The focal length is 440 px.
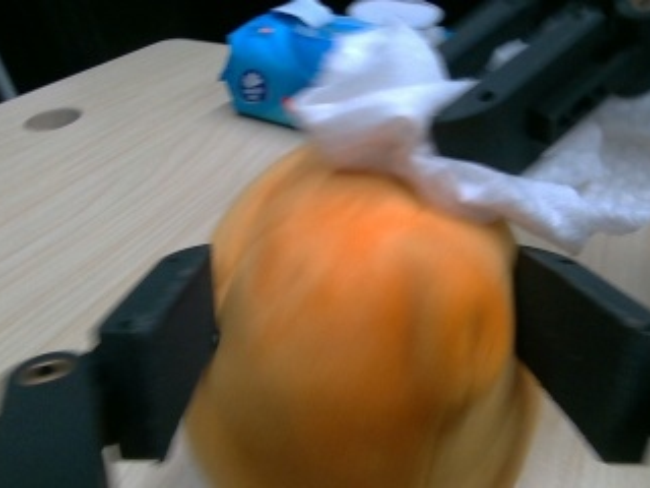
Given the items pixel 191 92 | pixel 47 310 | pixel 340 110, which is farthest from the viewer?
pixel 191 92

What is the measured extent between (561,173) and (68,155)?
369mm

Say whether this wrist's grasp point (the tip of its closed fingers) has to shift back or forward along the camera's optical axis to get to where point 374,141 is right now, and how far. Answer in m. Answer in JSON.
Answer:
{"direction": "back", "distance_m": 0.020}

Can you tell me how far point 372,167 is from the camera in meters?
0.100

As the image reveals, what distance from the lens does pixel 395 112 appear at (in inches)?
3.44

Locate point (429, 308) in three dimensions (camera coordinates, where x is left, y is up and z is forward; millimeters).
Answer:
(-18, -11, 75)

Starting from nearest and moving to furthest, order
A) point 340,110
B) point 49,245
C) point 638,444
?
1. point 638,444
2. point 340,110
3. point 49,245

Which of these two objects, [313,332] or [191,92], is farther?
[191,92]

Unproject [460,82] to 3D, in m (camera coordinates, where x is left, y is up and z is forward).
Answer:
(-0.028, 0.033, 0.091)

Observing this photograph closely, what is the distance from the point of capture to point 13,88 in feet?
5.574

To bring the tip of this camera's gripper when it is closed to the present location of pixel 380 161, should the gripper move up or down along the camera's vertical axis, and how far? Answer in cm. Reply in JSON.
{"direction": "up", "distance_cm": 2.6}

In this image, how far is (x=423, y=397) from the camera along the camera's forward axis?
3.01 inches

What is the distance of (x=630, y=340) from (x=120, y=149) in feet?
1.227

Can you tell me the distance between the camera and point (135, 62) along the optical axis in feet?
1.723

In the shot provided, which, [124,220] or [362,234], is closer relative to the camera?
[362,234]

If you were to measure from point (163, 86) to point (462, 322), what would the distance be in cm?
46.8

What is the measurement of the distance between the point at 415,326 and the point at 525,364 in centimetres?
3.1

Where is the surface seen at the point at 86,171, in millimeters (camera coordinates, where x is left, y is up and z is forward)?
(182, 55, 334)

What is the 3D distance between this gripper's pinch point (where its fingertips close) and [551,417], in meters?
0.122

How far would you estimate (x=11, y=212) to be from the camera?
29.5cm

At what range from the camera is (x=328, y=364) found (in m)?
0.077

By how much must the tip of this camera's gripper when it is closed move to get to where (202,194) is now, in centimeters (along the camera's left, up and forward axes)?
(9.4, 4.2, 19.3)

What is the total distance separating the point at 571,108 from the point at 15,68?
6.801 feet

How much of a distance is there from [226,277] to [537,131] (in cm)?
7.2

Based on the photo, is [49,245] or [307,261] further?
[49,245]

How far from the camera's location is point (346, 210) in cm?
8.6

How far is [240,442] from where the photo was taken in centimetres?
8.7
